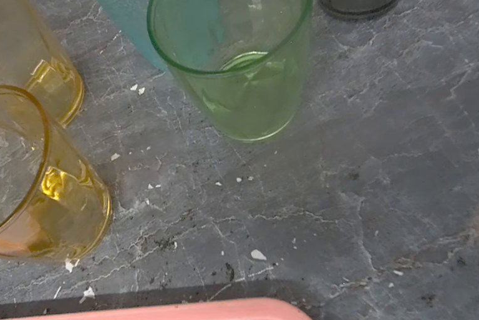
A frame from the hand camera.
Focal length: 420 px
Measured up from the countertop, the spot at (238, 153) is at 0.0 cm.
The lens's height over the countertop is 24.6 cm.
